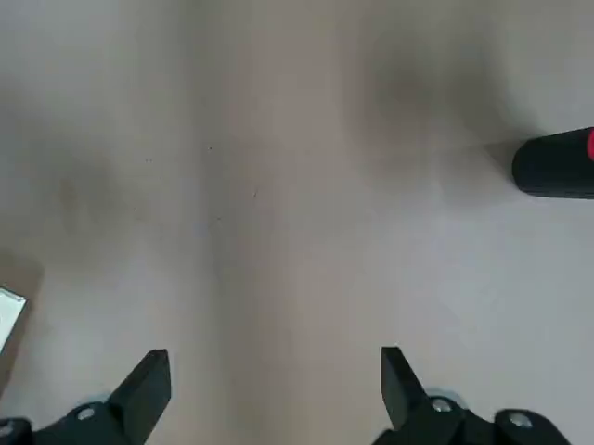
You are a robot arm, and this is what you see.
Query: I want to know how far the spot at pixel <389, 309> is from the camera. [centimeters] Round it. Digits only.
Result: 59
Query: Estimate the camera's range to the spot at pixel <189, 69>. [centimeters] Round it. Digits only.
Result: 55
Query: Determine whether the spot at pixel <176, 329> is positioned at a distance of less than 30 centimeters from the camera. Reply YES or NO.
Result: NO
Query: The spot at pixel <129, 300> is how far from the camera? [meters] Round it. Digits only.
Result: 0.59
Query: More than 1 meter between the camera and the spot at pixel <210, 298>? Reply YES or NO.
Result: NO
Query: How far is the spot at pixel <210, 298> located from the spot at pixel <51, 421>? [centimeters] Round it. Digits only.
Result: 35
